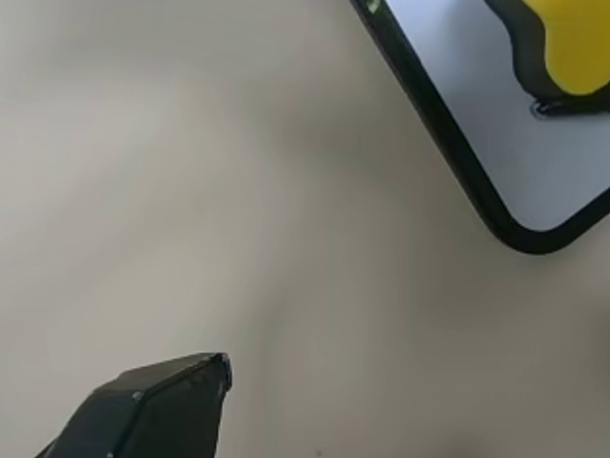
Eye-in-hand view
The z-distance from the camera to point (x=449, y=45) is 5.9 inches.
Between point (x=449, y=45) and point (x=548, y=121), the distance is 1.0 inches.
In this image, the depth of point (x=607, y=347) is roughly 5.9 inches.
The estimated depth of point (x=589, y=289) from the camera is 6.2 inches.
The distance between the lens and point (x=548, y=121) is 6.0 inches.
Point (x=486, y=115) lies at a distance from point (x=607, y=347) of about 2.1 inches.
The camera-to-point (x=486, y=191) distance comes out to 5.9 inches.
